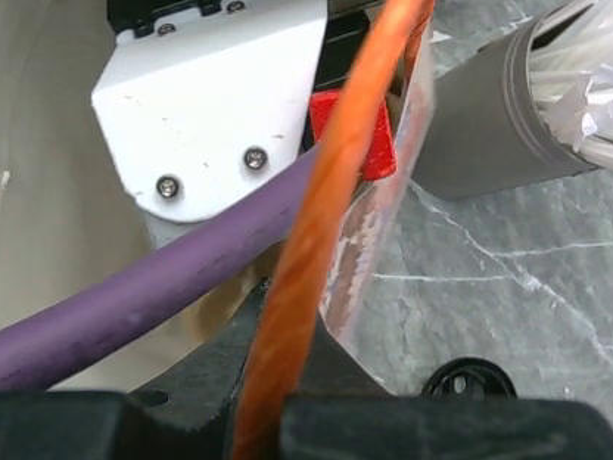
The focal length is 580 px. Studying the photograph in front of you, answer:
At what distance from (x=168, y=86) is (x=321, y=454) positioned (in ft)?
0.352

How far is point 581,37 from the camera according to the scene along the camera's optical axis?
0.356m

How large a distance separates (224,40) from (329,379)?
0.086 m

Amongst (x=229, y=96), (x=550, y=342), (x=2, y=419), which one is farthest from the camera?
(x=550, y=342)

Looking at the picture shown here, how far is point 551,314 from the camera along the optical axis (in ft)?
1.723

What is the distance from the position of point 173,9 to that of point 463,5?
1.388 ft

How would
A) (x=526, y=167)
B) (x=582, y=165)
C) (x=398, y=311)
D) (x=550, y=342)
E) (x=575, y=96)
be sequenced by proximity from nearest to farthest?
(x=575, y=96) < (x=582, y=165) < (x=526, y=167) < (x=398, y=311) < (x=550, y=342)

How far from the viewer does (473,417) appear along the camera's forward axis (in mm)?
34

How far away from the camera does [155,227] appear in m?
0.133

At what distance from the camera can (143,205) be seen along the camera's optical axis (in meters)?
0.130

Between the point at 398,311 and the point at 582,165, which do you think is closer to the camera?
the point at 582,165

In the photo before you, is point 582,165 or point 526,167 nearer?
point 582,165

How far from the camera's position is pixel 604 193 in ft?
1.832

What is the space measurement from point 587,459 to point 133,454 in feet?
0.089

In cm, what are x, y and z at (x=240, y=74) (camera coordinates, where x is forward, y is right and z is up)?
(12.5, -1.4, 3.4)

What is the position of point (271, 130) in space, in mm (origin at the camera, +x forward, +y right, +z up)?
(126, -8, 22)

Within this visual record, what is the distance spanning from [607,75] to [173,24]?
8.47 inches

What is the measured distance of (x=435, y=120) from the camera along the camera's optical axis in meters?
0.441

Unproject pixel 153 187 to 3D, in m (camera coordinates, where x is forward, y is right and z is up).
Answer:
(0.128, -0.034, 0.009)

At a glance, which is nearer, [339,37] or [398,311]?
[339,37]

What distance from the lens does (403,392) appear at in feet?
1.537

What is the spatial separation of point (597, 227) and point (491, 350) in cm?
16.7

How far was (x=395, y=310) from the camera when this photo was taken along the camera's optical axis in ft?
1.550
